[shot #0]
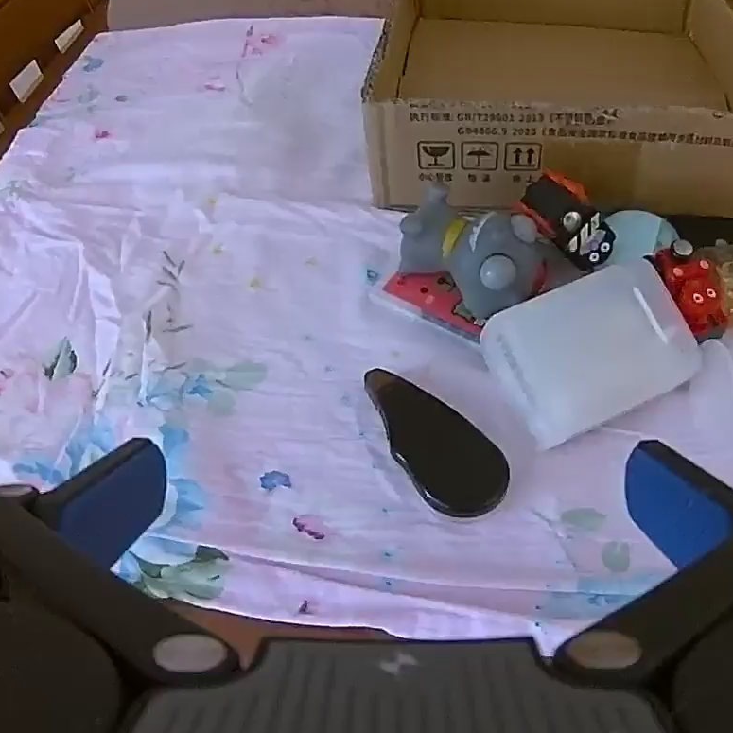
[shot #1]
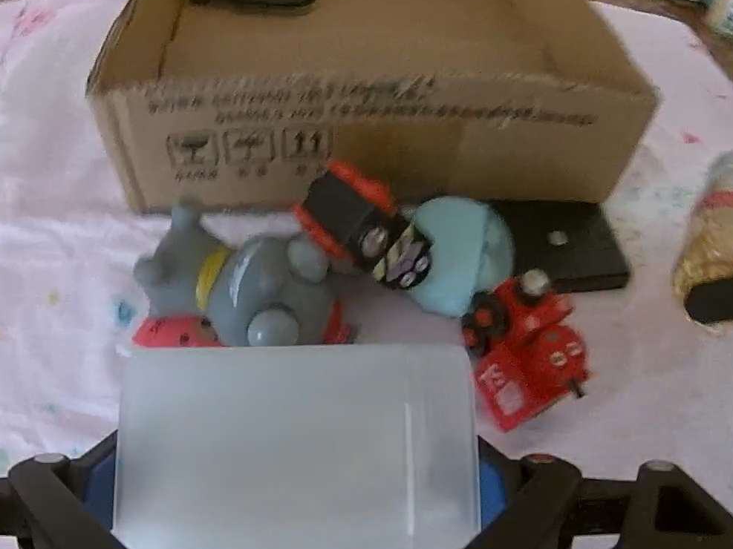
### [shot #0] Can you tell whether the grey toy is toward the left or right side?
Right.

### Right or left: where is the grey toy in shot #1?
Left.

